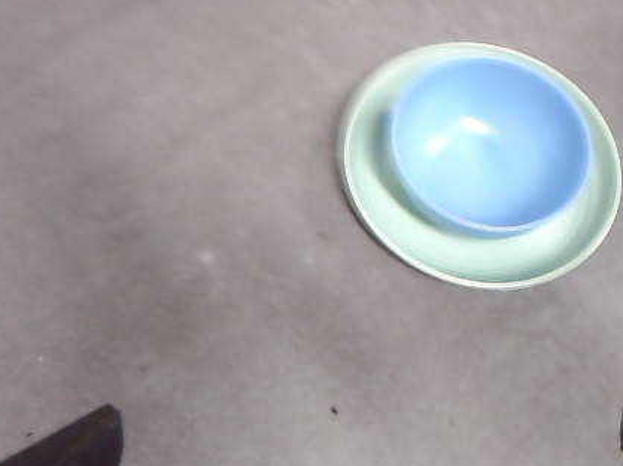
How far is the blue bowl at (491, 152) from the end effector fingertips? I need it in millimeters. The gap between the jaw tips and the blue bowl at (491, 152) is about 408 millimeters.
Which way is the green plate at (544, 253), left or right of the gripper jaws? The lateral correction needed for the green plate at (544, 253) is to the right.
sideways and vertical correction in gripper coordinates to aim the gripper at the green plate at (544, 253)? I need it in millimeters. To line the gripper up with the green plate at (544, 253) in its own frame, it should move 120 millimeters right and 95 millimeters down.
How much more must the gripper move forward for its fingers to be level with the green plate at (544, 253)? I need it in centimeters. In the gripper's forward direction, the gap from the tips to the green plate at (544, 253) measures 34.8 centimeters.
